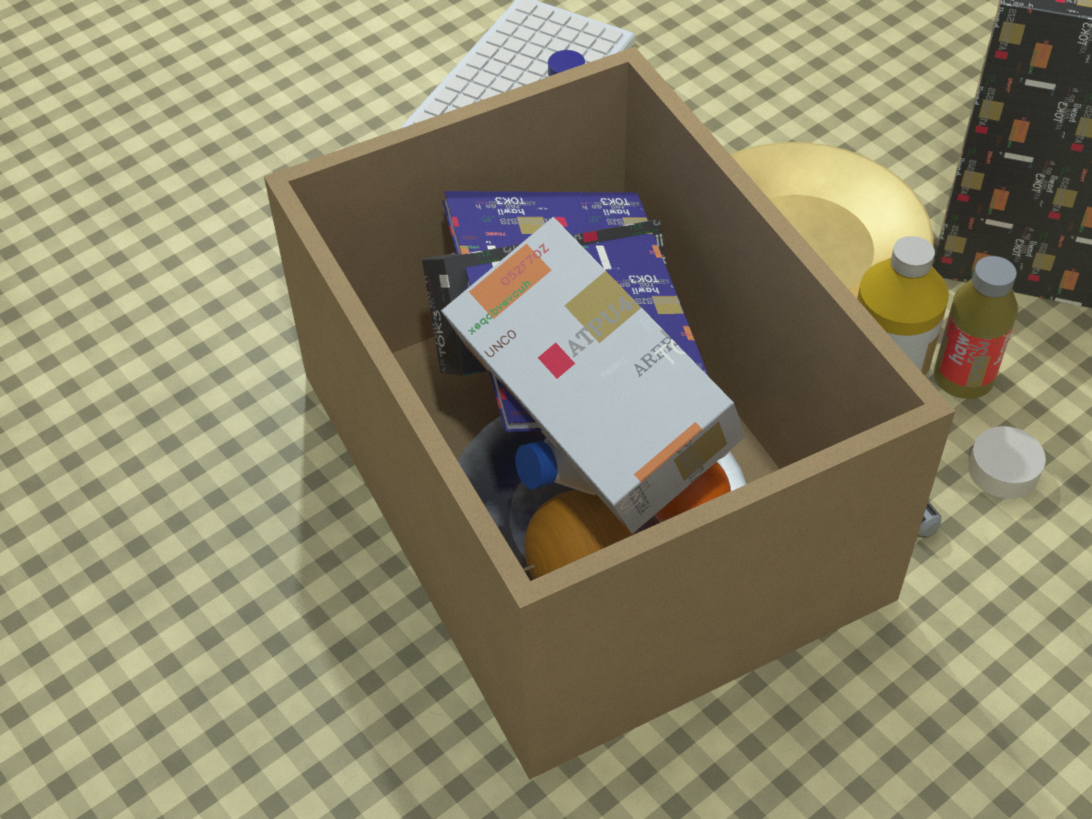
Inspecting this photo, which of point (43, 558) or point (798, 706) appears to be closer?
point (798, 706)

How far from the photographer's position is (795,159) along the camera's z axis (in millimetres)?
1399

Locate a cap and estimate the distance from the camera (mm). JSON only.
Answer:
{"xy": [1006, 462], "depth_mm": 1183}

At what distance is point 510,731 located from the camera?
1.045 m

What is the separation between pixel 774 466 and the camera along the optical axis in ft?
3.957

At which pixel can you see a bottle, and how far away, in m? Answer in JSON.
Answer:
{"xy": [977, 330], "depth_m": 1.187}

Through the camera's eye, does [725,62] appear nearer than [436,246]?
No

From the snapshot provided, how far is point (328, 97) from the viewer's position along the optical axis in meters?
1.489

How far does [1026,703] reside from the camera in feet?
3.543

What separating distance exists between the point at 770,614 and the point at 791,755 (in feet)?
0.326

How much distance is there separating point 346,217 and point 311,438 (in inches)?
7.39

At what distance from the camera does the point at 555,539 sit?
42.00 inches

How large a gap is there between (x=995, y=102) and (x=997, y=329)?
17.1cm

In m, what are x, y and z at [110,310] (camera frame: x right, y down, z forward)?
(-0.368, -0.083, 1.322)

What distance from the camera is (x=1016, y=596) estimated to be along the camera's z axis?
1134 mm

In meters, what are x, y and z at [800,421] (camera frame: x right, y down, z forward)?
(0.185, 0.009, 1.138)

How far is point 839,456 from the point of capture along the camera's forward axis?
3.088ft

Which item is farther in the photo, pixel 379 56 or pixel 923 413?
pixel 379 56

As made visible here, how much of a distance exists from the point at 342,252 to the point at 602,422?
1.002ft
